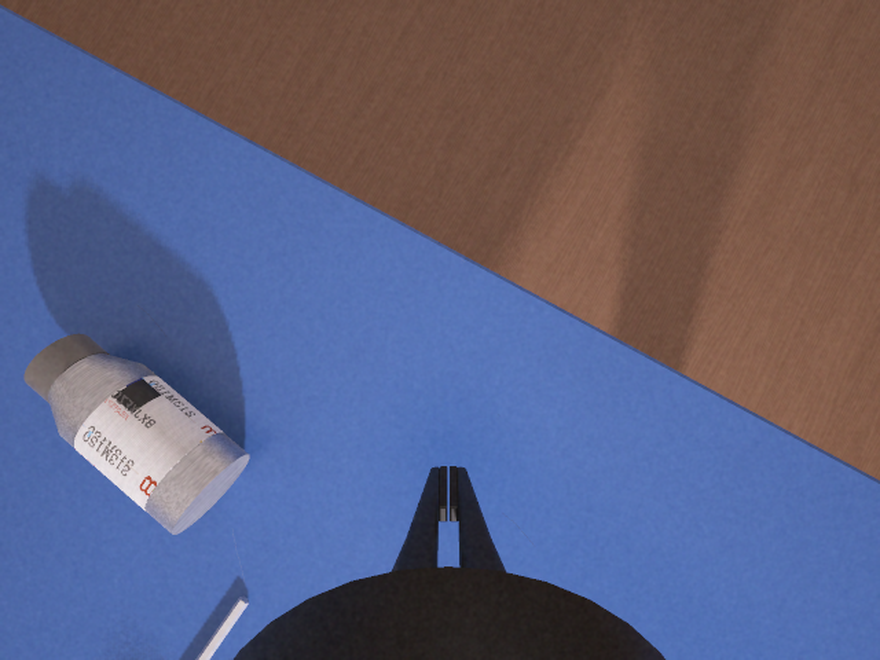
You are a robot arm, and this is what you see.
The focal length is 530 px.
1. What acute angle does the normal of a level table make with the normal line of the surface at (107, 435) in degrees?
1
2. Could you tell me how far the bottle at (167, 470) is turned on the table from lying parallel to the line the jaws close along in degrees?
39
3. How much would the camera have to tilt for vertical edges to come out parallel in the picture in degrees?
85
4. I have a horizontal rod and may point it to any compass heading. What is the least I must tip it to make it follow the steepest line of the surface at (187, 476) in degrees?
20
